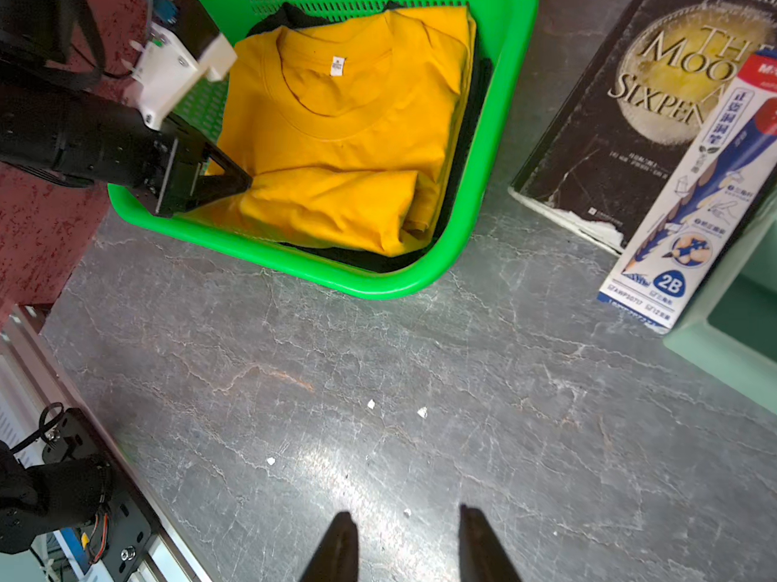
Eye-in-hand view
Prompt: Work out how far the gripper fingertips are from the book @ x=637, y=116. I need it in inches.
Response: 13.2

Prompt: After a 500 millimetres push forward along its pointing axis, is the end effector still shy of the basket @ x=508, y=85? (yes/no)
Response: No.

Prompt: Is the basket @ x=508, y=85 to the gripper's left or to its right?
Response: right

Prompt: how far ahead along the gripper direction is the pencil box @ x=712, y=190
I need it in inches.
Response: 8.1

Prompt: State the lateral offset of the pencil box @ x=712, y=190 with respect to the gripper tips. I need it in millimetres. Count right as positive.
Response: 202

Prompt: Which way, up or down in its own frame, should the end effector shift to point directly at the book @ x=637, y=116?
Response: up

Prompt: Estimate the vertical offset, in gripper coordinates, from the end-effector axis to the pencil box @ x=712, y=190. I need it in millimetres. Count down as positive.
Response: -37

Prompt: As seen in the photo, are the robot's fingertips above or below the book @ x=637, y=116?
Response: Below.

